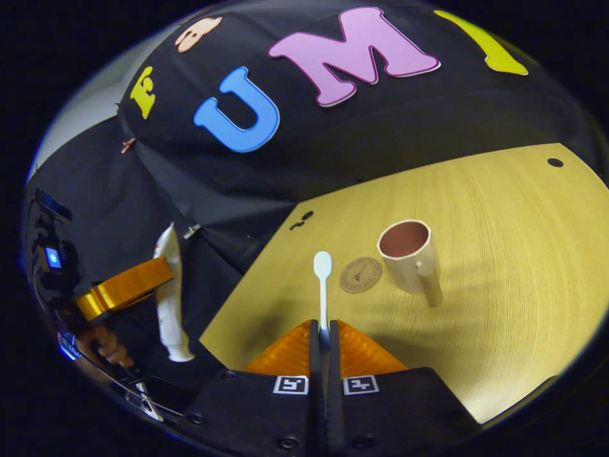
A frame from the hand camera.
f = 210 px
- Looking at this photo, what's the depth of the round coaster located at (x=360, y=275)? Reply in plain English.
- Roughly 37.4 cm.
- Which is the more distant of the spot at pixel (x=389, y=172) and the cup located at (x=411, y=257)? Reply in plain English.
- The spot at pixel (x=389, y=172) is further away.
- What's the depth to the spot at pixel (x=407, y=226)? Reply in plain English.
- Around 27.2 cm.
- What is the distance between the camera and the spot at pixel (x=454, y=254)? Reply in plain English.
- Close to 27.1 cm.
